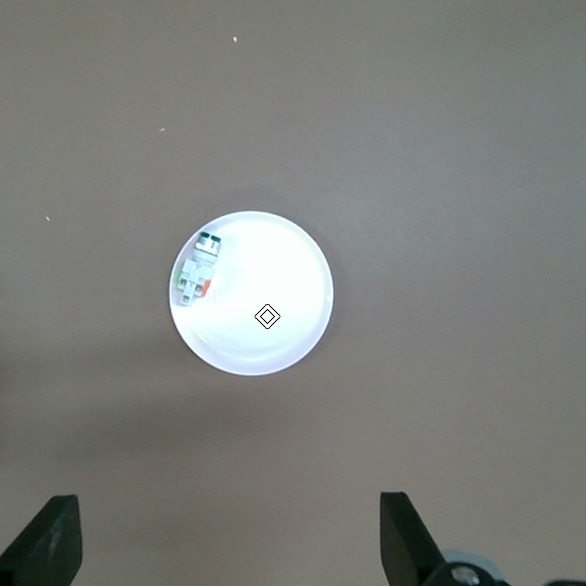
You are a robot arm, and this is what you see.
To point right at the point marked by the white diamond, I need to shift 20 mm to the right and 12 mm up.
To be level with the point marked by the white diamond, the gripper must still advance 430 mm.
